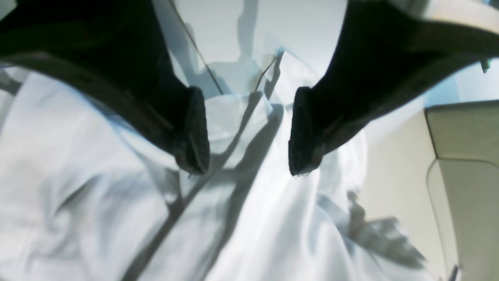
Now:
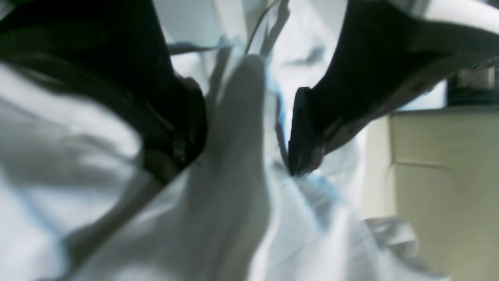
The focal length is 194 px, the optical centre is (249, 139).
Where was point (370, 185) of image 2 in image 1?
[401, 186]
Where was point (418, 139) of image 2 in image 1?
[459, 134]
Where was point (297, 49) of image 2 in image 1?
[289, 96]
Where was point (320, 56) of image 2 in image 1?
hidden
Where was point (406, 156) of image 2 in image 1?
[449, 151]
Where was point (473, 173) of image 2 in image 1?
out of view
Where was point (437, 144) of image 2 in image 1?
[477, 138]
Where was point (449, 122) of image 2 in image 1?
[485, 116]
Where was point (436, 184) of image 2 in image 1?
[480, 179]
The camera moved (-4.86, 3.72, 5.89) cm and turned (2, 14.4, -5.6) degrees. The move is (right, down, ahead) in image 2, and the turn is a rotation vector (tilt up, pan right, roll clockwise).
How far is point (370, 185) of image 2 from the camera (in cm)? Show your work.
Match in image 1: (401, 186)
Lens distortion: too large to triangulate
Depth by eye ≈ 34.0 cm
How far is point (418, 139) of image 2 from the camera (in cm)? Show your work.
Match in image 1: (459, 134)
Lens distortion: too large to triangulate
Depth by eye ≈ 39.8 cm
